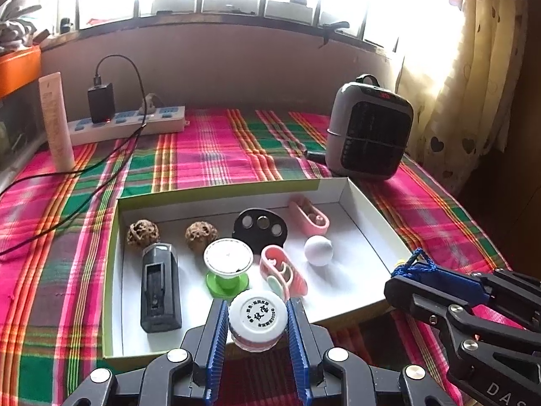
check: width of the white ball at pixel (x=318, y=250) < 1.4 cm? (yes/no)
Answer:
No
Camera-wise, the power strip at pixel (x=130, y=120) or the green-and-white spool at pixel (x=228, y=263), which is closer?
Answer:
The green-and-white spool is closer.
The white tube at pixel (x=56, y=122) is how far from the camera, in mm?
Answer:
242 mm or so.
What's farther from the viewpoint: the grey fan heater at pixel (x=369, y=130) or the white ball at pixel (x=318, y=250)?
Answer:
It's the grey fan heater.
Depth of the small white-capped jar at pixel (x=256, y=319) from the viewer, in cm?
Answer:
10.9 cm, roughly.
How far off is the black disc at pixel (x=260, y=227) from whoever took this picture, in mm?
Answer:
The black disc at pixel (x=260, y=227) sits about 216 mm away.
